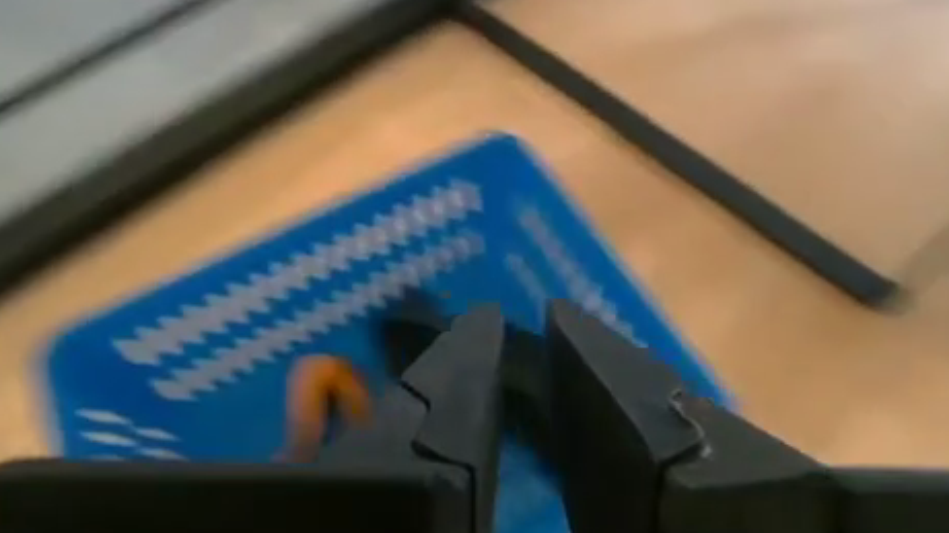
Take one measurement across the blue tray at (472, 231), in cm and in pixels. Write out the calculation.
True size ≈ 15.6 cm
Opposite edges: (56, 341), (617, 265)
Apparent size = sqrt((617 - 56)^2 + (341 - 265)^2) = 566 px
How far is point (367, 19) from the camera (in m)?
0.314
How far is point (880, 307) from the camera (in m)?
0.240
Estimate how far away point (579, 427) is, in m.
0.080
